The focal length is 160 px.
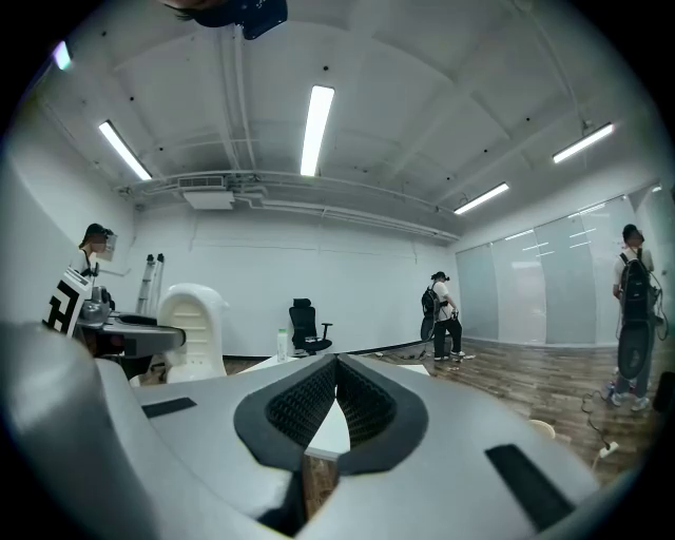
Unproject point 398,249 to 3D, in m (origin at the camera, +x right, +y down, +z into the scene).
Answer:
(1.423, -0.617, 3.719)

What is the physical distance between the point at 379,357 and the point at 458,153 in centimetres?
433.8

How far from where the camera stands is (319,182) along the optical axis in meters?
2.730

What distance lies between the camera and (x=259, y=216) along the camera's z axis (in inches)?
113.78

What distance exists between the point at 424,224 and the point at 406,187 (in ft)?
3.544

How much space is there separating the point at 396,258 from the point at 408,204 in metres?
1.326

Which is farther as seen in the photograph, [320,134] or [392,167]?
[392,167]

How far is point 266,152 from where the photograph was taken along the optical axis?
2.238 meters

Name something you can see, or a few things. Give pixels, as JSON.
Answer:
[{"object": "white chair", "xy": [192, 331]}]

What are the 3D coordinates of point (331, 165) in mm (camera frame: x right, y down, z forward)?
(-163, -2226, 2848)

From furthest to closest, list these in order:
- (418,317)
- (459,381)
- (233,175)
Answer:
(418,317), (233,175), (459,381)

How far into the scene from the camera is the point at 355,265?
10.900 ft

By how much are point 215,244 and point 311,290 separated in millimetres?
2076

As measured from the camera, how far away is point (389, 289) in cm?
345.6

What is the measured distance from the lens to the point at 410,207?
378.2 centimetres

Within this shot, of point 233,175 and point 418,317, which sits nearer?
point 233,175

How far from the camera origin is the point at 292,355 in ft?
8.734

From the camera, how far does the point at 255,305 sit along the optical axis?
8.625 ft
